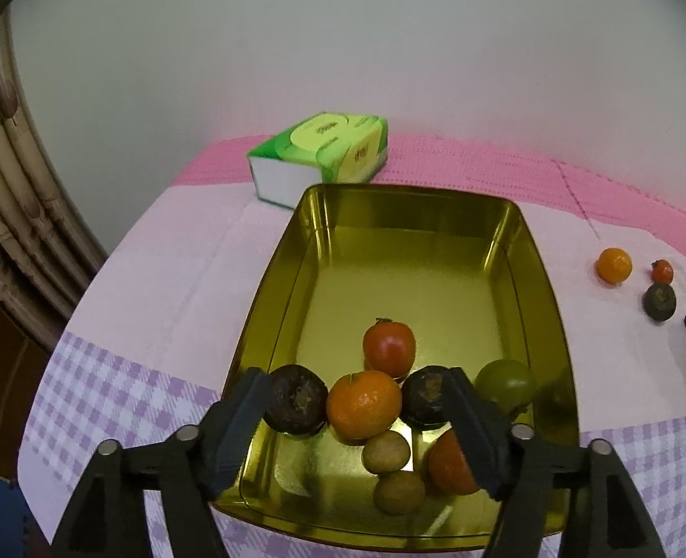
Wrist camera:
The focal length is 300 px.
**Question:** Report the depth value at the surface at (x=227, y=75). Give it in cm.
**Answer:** Roughly 37.2 centimetres.

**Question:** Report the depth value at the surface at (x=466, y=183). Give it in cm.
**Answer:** Roughly 31.7 centimetres.

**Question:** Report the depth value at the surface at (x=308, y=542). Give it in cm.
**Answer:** Roughly 11.7 centimetres.

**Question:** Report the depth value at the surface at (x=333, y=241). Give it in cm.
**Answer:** Roughly 26.0 centimetres.

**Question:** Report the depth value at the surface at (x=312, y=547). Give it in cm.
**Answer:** Roughly 11.5 centimetres.

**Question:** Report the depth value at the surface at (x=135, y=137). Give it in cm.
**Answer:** Roughly 47.5 centimetres.

